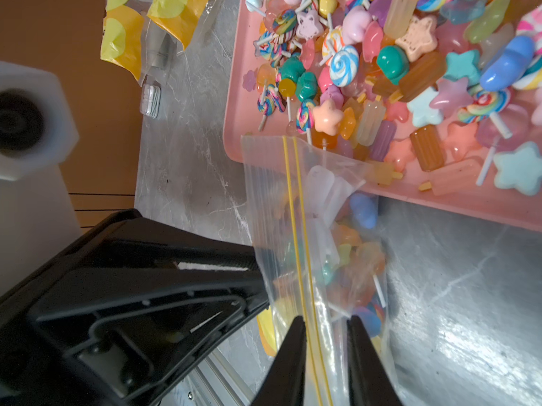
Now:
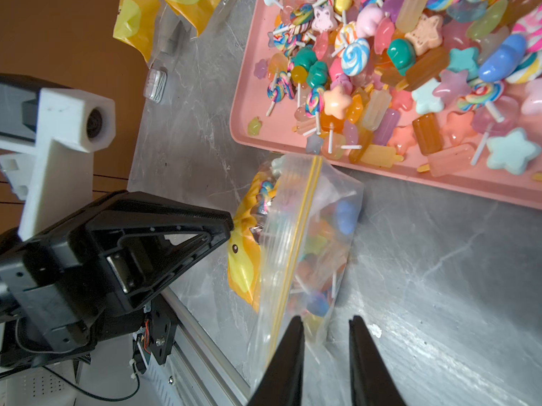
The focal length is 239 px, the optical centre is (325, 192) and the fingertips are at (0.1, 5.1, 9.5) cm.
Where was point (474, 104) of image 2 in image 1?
[477, 116]
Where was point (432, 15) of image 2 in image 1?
[424, 16]
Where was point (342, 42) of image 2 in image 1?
[329, 49]
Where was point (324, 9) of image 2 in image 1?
[308, 14]
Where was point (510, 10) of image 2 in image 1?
[514, 6]
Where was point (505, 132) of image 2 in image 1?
[514, 147]
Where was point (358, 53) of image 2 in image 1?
[347, 62]
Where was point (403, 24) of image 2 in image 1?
[392, 29]
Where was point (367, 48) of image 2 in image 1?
[356, 55]
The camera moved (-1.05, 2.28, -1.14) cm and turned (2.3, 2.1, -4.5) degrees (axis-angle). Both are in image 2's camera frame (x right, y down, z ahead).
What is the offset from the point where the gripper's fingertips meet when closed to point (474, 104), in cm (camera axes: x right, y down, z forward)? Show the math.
Same point in image 1: (477, 116)
Lens distortion: small
Without the rotation = (477, 116) rotated by (-2.3, -2.1, 4.5) degrees = (468, 139)
Shift in y = 139 - 104 = 35 px
Pixels from centre = 139 - 192 = -53 px
Depth = (focal length * move down - pixels from centre * move ahead) / shift = (239 * 2.28 - (-53) * (-1.14)) / 35 = (544.92 - 60.42) / 35 = 484.5 / 35 = 13.8 cm
Right of the camera ≈ 8.6 cm
Down from the camera ≈ -4.8 cm
Offset = (right, down, depth) - fingertips = (8.6, -4.8, 13.8) - (0.1, 5.1, 9.5) = (8.5, -9.9, 4.3) cm
Between the fingers? no
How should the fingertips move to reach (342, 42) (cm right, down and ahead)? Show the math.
Same point in image 1: (329, 49)
Lens distortion: small
Without the rotation = (329, 49) rotated by (-2.3, -2.1, 4.5) degrees = (331, 62)
Shift in y = 62 - 42 = 20 px
Pixels from centre = 62 - 192 = -130 px
Depth = (focal length * move down - pixels from centre * move ahead) / shift = (239 * 2.28 - (-130) * (-1.14)) / 20 = (544.92 - 148.2) / 20 = 396.72 / 20 = 19.8 cm
Right of the camera ≈ 1.4 cm
Down from the camera ≈ -11.6 cm
Offset = (right, down, depth) - fingertips = (1.4, -11.6, 19.8) - (0.1, 5.1, 9.5) = (1.3, -16.7, 10.3) cm
Between the fingers? no
